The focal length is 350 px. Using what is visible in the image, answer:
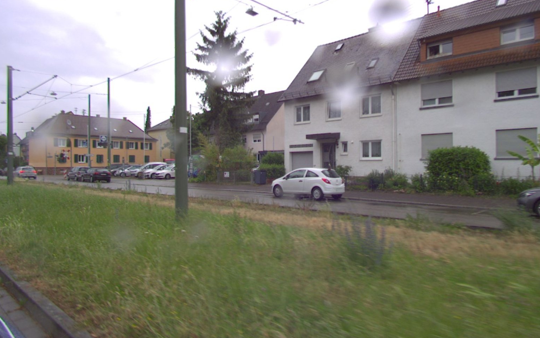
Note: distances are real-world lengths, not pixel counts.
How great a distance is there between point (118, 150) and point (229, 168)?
158ft

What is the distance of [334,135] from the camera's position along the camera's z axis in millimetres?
23604

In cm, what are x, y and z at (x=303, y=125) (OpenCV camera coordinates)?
(253, -319, 2633)

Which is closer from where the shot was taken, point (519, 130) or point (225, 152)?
point (519, 130)

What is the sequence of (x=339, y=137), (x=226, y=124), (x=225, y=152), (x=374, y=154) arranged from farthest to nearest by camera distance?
(x=225, y=152) → (x=226, y=124) → (x=339, y=137) → (x=374, y=154)

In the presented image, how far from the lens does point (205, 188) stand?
2633cm

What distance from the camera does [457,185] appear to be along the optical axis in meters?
16.2

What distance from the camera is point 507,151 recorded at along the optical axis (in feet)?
56.1

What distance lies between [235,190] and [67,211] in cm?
1437

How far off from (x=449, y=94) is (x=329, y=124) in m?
8.11

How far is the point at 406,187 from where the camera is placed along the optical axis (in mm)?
18022

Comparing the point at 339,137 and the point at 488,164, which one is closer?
the point at 488,164

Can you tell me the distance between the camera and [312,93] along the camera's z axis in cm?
2537

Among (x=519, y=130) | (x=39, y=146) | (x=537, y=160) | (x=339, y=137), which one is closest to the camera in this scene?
(x=537, y=160)

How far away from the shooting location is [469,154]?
53.3 ft

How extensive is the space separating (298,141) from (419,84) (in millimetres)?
9678

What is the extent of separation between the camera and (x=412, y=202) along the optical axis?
576 inches

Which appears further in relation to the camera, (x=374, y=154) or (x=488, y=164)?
(x=374, y=154)

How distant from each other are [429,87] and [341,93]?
19.4ft

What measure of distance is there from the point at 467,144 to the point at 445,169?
272 cm

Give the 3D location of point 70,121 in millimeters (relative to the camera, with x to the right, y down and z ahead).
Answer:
(-37192, -8626, 67636)

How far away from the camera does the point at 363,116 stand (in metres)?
22.8

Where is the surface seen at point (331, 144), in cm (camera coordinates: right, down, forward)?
(443, -170, 2478)
